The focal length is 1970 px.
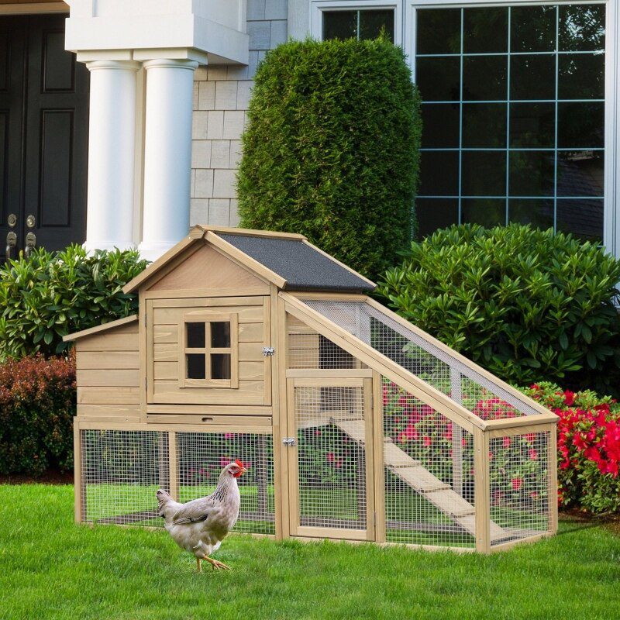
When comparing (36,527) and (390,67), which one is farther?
(390,67)

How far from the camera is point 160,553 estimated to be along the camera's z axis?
10.2 metres

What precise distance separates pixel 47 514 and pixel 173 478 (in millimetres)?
1093

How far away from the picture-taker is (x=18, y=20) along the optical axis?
73.2 feet

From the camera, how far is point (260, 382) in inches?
438

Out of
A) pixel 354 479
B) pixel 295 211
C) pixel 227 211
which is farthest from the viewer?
pixel 227 211

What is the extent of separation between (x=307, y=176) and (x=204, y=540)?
26.5 feet

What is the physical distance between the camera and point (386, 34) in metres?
20.2

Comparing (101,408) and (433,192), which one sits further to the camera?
(433,192)

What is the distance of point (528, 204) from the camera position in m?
19.8

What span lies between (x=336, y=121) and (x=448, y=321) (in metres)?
2.99

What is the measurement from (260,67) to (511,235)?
3.35m

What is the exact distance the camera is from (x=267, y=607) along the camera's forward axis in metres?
8.43

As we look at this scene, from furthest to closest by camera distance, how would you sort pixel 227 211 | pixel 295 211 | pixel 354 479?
pixel 227 211
pixel 295 211
pixel 354 479

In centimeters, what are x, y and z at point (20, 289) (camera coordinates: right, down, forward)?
(-254, -18, 1727)

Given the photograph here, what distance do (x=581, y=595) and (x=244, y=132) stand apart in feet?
33.1

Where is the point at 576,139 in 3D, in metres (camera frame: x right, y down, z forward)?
(2.68, -1.71, 19.73)

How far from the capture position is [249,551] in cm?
1030

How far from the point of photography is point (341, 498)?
10.8 meters

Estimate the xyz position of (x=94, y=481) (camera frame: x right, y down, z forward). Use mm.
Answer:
(-1319, 1049, 12018)

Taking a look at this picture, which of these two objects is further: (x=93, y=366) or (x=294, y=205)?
(x=294, y=205)

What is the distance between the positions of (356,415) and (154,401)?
1.48 metres

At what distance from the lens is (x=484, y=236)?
16.4 metres
